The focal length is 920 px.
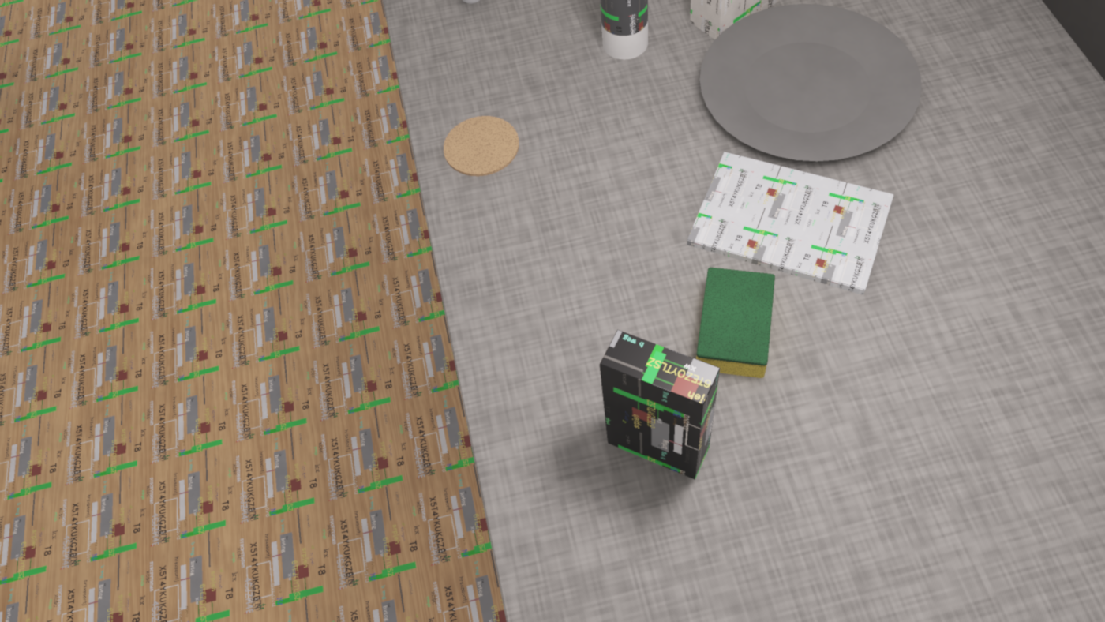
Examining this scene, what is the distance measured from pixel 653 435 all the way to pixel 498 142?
46.4 cm

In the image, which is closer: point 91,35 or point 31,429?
point 31,429

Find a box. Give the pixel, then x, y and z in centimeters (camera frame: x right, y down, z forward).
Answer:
(658,402), at (9.1, 7.9, 78.9)

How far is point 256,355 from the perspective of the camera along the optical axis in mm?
1910

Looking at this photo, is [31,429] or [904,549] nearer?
[904,549]

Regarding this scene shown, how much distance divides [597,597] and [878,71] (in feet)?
2.396

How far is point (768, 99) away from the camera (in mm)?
1139

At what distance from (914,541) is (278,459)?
1278 millimetres

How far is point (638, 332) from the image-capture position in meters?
0.990

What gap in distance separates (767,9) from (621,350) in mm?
637

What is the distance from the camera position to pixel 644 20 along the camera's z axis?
3.818 ft

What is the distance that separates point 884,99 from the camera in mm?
1115

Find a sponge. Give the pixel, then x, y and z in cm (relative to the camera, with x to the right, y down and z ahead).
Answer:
(736, 321), at (19.0, 1.1, 94.6)

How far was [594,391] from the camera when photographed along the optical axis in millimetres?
958

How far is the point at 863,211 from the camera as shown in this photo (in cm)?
103.2

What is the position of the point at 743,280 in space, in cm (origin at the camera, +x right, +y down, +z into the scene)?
(20.2, -3.2, 97.1)

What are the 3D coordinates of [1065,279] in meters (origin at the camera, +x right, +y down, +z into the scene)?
(0.545, -0.034, 0.975)

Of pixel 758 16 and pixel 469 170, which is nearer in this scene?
pixel 469 170

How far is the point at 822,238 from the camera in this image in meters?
1.018
